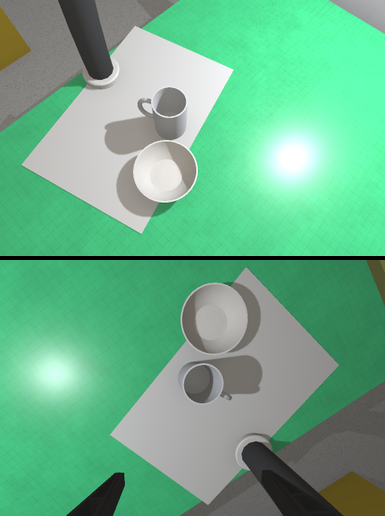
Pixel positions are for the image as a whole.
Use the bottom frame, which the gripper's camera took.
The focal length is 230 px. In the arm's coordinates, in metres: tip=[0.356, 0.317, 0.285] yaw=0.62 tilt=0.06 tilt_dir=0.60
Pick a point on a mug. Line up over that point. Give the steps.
Mug: at (201, 383)
Where the gripper would land: (170, 390)
Offset right in the picture ≈ 0.068 m
Offset up in the picture ≈ 0.016 m
Picture right, in the arm's axes = (cos(yaw), sin(yaw)) = (cos(0.62), sin(0.62)) = (0.814, 0.581)
Picture up, in the arm's axes = (-sin(yaw), cos(yaw)) = (-0.581, 0.814)
Move = offset right × picture right + offset up × picture up = 0.068 × (0.814, 0.581) + 0.016 × (-0.581, 0.814) = (0.046, 0.053) m
Target = tip + move = (0.356, 0.317) + (0.046, 0.053) = (0.402, 0.370) m
Length of the move = √(0.046² + 0.053²) = 0.070 m
Lined up before the move (within 0.02 m)? 0.070 ≥ 0.02, so no
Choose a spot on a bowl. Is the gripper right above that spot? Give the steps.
Bowl: at (214, 318)
Where the gripper would land: (170, 390)
Offset right in the picture ≈ 0.092 m
Offset up in the picture ≈ 0.148 m
Picture right, in the arm's axes = (cos(yaw), sin(yaw)) = (cos(0.62), sin(0.62)) = (0.814, 0.581)
Picture up, in the arm's axes = (-sin(yaw), cos(yaw)) = (-0.581, 0.814)
Move = offset right × picture right + offset up × picture up = 0.092 × (0.814, 0.581) + 0.148 × (-0.581, 0.814) = (-0.011, 0.174) m
Target = tip + move = (0.356, 0.317) + (-0.011, 0.174) = (0.345, 0.491) m
Length of the move = √((-0.011)² + 0.174²) = 0.174 m
Lined up (within 0.02 m)? 0.174 ≥ 0.02, so no
